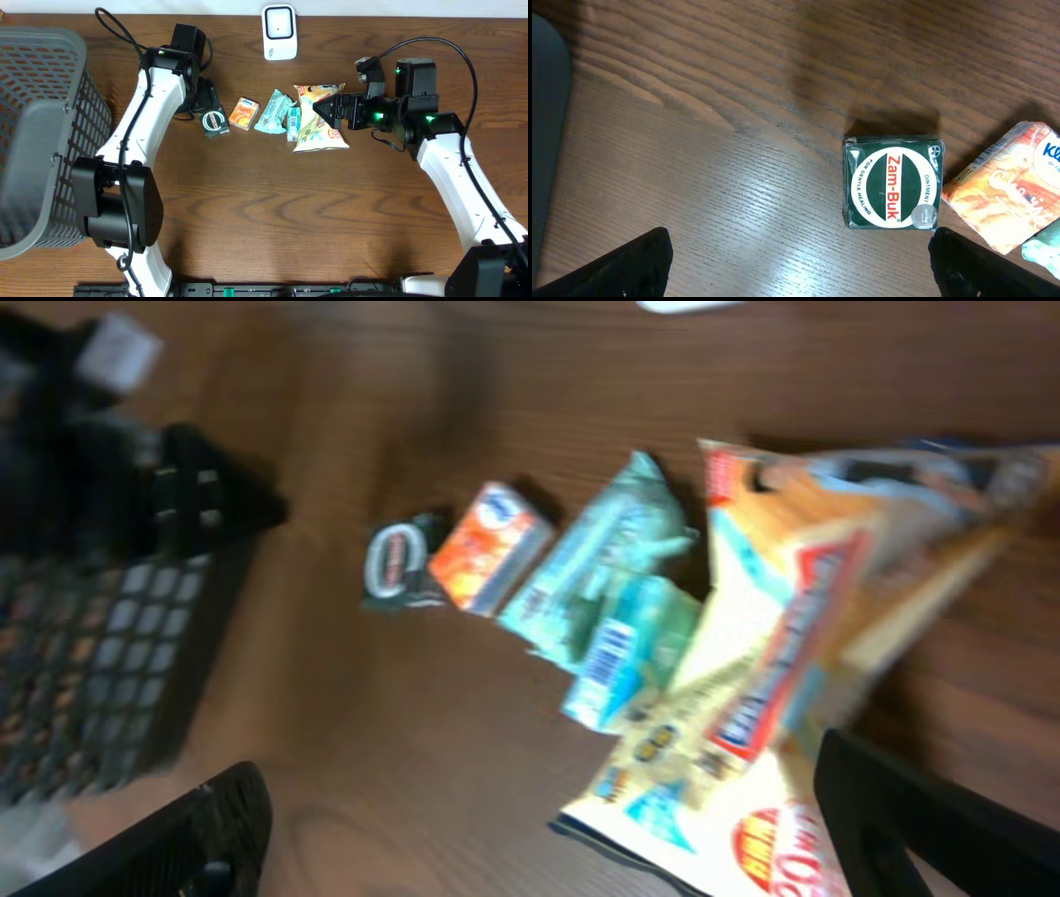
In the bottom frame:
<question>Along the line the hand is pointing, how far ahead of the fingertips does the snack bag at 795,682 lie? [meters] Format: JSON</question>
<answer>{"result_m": 0.069}</answer>
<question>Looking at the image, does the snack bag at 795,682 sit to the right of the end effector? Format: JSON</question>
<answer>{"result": true}</answer>
